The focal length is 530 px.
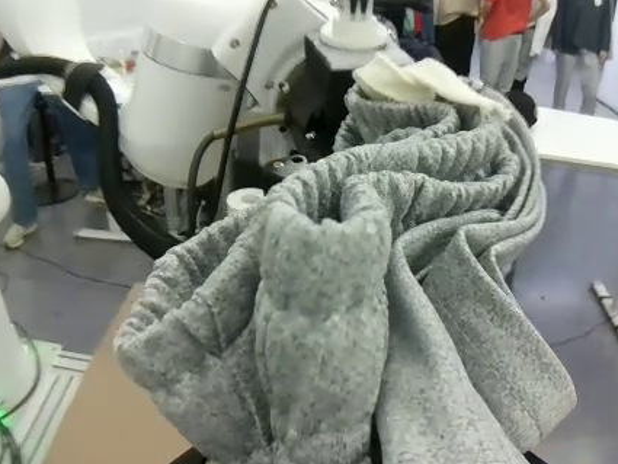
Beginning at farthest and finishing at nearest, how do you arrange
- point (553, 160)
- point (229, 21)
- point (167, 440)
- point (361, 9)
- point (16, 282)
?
point (16, 282)
point (553, 160)
point (167, 440)
point (229, 21)
point (361, 9)

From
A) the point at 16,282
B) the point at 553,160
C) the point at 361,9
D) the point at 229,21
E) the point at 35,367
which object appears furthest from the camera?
the point at 16,282

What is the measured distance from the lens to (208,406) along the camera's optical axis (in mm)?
102

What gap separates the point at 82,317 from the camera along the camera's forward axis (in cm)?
209.6

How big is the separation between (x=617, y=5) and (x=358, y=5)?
6.575 meters

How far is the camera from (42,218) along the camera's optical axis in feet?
9.116

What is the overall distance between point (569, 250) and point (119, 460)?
2683mm

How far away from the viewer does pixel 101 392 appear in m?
0.688

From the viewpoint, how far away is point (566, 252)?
8.782 ft

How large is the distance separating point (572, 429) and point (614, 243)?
5.149 feet

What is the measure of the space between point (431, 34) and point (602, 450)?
319.6 cm

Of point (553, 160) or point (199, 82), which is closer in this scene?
point (199, 82)

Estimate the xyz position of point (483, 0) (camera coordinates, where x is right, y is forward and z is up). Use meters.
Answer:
(1.249, 3.469, 1.711)

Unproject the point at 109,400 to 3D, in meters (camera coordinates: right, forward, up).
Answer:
(-0.282, 0.676, -0.232)

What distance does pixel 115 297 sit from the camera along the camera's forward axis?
2228 millimetres

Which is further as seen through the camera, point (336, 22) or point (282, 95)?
point (282, 95)

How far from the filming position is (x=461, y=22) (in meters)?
3.771

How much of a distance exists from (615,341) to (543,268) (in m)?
0.601

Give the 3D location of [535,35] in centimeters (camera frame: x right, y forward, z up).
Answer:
(177.0, 371.3, 157.4)

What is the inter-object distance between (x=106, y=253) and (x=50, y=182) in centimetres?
87.1

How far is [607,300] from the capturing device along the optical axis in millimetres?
2212

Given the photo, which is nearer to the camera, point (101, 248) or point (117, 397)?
point (117, 397)

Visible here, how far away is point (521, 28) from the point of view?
3.432 metres
